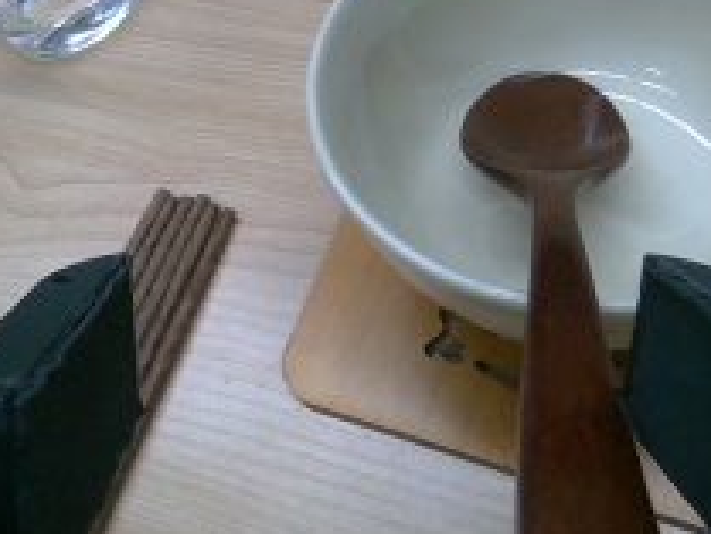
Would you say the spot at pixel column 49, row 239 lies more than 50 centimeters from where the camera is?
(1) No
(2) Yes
(1)
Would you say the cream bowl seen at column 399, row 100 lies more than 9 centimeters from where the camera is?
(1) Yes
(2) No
(1)
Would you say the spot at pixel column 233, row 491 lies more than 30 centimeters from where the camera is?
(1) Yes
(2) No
(2)
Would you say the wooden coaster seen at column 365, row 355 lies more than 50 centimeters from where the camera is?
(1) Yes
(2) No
(2)
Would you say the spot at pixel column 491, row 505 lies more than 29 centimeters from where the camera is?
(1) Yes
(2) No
(2)
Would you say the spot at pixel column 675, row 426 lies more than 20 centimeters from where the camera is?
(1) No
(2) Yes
(1)
